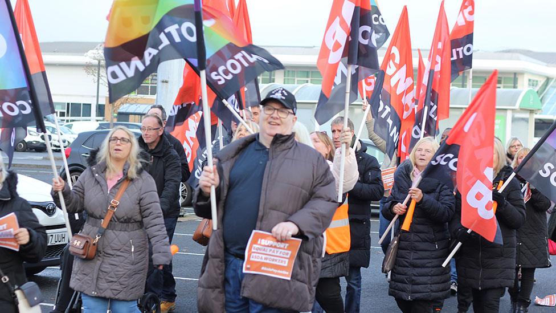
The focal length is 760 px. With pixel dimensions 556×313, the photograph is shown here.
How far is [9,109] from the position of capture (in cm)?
542

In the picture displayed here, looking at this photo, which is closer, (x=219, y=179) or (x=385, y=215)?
(x=219, y=179)

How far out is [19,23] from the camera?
22.0 feet

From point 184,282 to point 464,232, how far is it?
12.9 ft

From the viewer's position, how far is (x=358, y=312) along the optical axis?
7.17 metres

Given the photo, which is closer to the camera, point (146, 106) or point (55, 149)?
point (55, 149)

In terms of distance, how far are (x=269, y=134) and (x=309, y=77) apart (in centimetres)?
6316

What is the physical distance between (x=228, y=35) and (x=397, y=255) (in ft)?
7.40

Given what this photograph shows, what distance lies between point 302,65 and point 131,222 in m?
61.7

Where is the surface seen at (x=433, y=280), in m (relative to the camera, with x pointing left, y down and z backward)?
(-1.24, 0.99, -6.09)

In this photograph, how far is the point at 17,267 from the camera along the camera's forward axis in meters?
4.66

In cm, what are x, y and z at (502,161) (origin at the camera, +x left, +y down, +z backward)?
(-193, 4, -654)

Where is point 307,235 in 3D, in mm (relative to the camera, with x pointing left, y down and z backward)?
(-158, 425, -4109)

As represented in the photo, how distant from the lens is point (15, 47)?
17.2 feet

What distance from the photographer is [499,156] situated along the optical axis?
652 cm

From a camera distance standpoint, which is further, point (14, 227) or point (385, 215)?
point (385, 215)

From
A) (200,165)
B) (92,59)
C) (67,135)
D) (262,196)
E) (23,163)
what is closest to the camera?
(262,196)

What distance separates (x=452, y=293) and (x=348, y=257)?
295 cm

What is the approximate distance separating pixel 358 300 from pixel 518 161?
2.35m

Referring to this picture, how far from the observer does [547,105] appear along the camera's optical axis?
58.6 m

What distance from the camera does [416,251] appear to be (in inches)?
241

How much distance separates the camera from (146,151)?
692cm

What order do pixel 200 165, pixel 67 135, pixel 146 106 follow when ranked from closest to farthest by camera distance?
pixel 200 165
pixel 67 135
pixel 146 106
